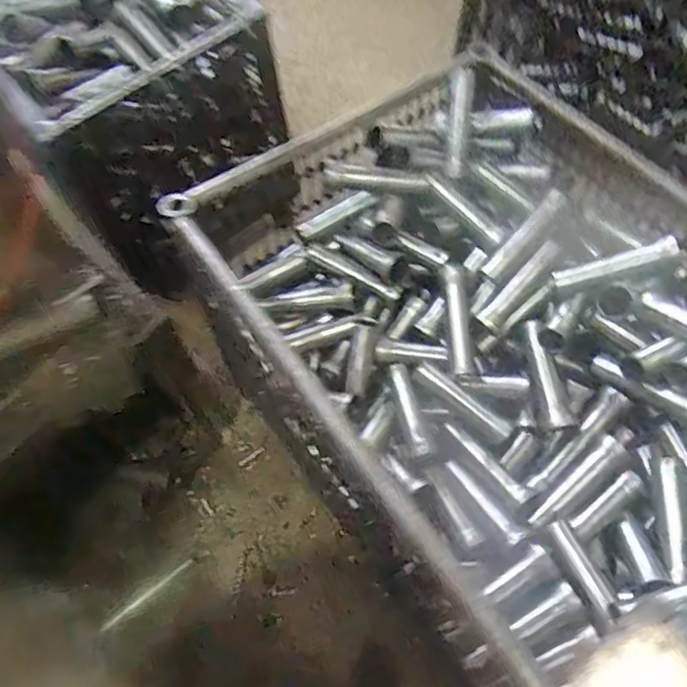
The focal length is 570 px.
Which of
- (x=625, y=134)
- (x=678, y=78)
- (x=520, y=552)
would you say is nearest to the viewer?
(x=520, y=552)

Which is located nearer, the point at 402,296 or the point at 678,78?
the point at 402,296

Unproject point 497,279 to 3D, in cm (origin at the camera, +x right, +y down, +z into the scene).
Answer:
(27.6, -11.5, 102.1)

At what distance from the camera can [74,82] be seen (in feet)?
3.595

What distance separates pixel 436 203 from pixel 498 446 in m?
0.456

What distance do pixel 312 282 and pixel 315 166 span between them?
21.2cm

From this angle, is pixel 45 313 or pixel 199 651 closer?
pixel 45 313

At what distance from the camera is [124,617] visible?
1237mm

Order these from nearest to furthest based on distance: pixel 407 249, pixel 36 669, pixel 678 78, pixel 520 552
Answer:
pixel 520 552, pixel 407 249, pixel 36 669, pixel 678 78

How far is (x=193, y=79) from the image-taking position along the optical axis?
1.123m

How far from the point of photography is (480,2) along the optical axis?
168.6 cm

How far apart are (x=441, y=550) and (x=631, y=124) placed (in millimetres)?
1281

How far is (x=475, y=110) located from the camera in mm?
1074

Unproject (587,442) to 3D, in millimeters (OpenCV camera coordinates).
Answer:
(388, 158, 908)

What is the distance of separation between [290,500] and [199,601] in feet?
0.960

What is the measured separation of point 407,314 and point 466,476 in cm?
31.2

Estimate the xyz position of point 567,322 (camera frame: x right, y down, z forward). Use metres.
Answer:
(0.376, -0.035, 0.957)

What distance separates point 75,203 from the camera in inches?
44.54

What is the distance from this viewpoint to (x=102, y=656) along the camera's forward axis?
1.218 m

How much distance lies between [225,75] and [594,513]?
1056 mm

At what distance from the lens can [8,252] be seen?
78.9 cm

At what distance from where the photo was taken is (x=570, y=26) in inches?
58.39
